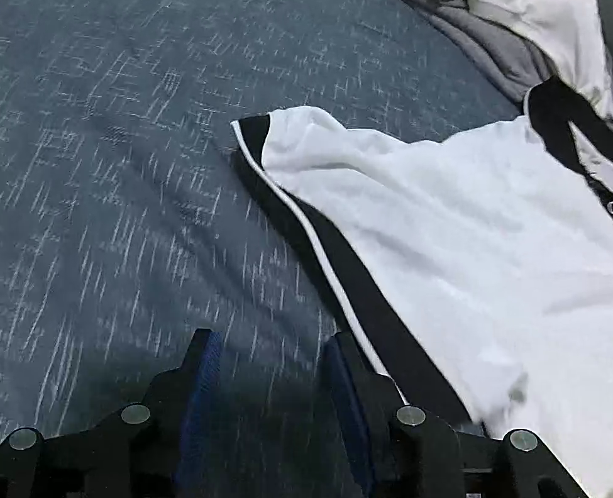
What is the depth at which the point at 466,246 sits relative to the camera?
15.3 cm

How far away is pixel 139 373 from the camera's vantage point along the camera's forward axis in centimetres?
9.4

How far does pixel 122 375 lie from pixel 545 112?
32.3 cm

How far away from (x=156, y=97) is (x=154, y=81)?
1.2cm

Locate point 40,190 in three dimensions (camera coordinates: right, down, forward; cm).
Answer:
(-9.0, -2.0, 10.7)

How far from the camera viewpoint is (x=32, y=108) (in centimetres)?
12.1

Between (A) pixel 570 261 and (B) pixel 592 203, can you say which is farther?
(B) pixel 592 203

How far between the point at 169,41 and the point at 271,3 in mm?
88

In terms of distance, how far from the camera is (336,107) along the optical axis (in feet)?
0.58

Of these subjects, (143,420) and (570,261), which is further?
(570,261)

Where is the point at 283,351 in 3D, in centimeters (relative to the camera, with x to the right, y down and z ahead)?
(-0.7, 3.1, 11.4)

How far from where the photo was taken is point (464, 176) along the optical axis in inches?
6.74

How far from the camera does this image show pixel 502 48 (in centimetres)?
27.1

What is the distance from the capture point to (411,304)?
127 millimetres

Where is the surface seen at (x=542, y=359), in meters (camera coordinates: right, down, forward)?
(0.105, 0.049, 0.141)

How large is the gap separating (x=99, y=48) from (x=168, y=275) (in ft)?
0.42

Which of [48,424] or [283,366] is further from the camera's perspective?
[283,366]

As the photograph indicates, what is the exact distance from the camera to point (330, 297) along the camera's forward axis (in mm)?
128

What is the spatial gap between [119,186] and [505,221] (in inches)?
6.71

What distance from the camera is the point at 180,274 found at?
113 mm

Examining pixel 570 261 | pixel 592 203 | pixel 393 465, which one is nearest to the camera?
pixel 393 465

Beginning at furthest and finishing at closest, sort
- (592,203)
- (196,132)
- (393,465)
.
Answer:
(592,203), (196,132), (393,465)

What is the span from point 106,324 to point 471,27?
1.124 feet
